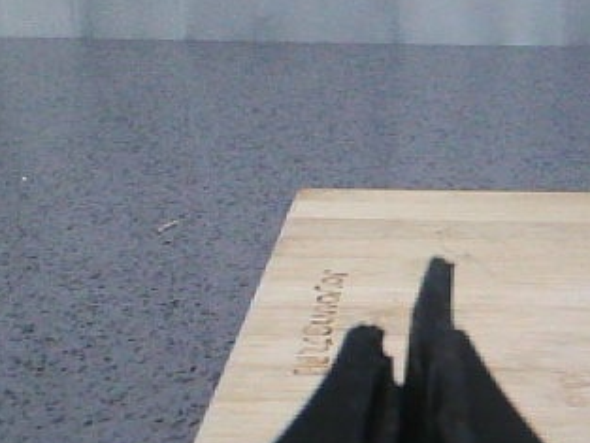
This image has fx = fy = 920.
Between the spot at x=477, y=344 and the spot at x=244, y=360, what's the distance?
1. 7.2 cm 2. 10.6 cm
1. 7.2 cm
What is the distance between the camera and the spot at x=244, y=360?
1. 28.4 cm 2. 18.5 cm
1. 28.4 cm
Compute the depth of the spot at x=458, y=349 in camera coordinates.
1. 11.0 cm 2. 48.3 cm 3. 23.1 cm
1. 11.0 cm
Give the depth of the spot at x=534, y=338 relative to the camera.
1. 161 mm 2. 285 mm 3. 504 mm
2. 285 mm
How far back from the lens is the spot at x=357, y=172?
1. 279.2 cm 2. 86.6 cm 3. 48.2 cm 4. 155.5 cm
3. 48.2 cm
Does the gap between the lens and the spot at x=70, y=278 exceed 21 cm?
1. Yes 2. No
1. Yes
